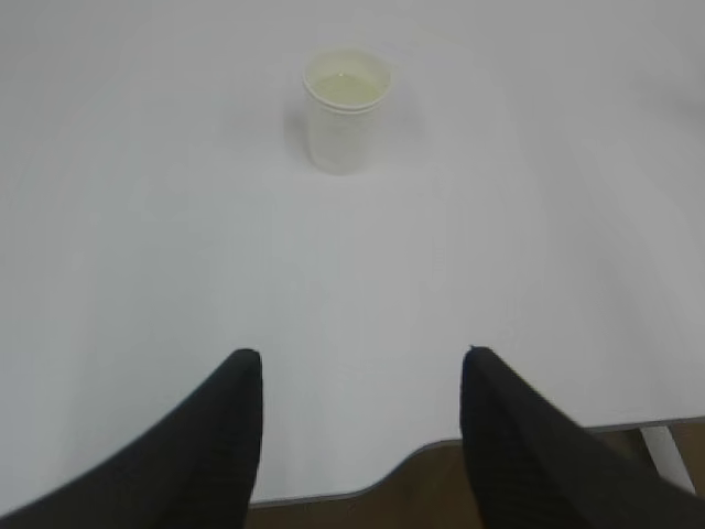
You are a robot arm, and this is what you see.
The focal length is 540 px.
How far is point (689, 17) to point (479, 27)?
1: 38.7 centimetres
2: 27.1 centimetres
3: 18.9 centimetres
2: 27.1 centimetres
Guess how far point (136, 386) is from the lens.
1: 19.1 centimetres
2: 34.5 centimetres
2: 34.5 centimetres
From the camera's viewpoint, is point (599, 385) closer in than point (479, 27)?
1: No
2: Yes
2: Yes
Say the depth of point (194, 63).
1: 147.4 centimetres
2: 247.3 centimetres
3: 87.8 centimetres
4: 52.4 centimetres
4: 52.4 centimetres
